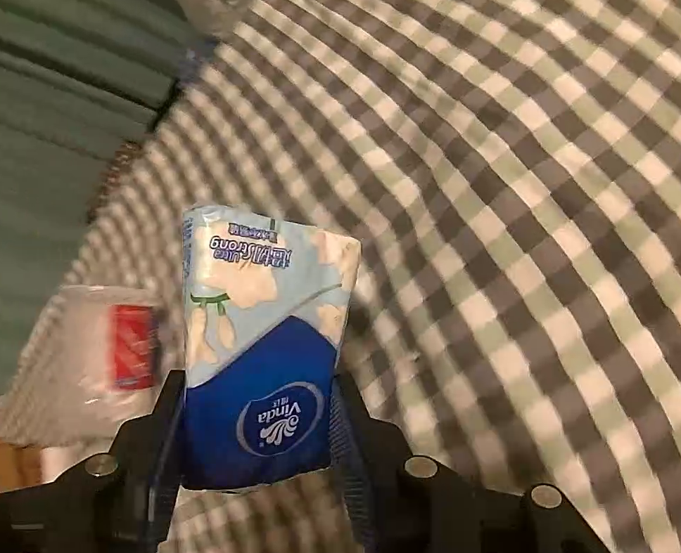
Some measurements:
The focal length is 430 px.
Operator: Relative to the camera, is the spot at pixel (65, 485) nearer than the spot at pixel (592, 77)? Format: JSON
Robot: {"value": true}
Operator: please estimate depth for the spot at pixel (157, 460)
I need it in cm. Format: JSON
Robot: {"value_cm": 7.8}
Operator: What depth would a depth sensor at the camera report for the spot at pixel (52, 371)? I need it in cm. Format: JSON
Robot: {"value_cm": 39.0}
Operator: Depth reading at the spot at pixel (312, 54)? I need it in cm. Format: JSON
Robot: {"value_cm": 21.6}
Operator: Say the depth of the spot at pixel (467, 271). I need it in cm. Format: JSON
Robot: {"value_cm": 14.5}
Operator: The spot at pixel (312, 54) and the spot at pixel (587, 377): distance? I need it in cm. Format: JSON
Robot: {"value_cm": 20.4}
